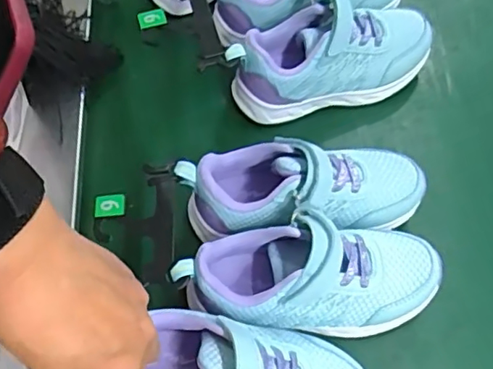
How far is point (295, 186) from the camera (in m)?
0.391
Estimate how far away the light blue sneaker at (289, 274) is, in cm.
40.1
